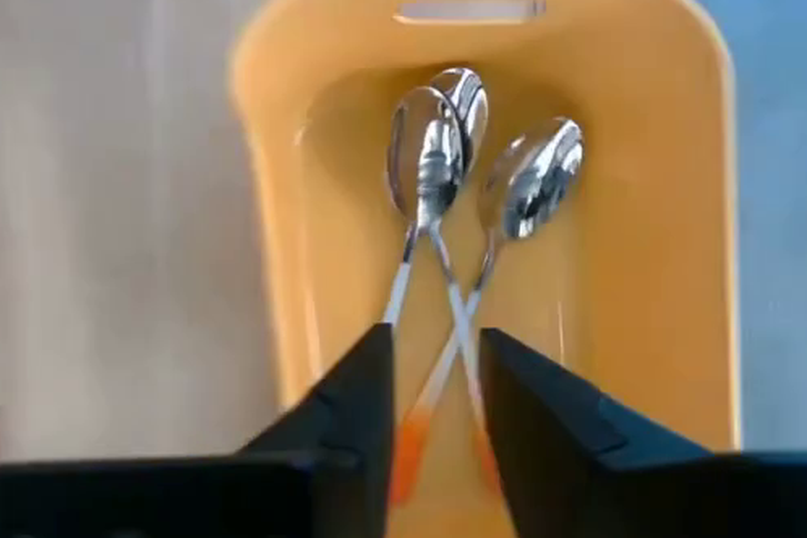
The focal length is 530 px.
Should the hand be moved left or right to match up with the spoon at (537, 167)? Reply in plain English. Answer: Right!
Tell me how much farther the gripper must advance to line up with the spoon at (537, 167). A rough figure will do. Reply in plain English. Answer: About 0.11 m, forward only.
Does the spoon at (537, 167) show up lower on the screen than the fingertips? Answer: No.
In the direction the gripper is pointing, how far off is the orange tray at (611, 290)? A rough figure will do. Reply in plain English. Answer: Around 0.10 m forward.
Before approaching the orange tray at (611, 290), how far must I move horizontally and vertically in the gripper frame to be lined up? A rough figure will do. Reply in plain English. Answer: Move the gripper 0.07 m right and 0.03 m down.
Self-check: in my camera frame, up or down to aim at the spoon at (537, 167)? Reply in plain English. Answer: Direction: up.
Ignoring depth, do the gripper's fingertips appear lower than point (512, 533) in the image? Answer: No.
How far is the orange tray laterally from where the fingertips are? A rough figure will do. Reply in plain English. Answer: Should be 0.07 m right.
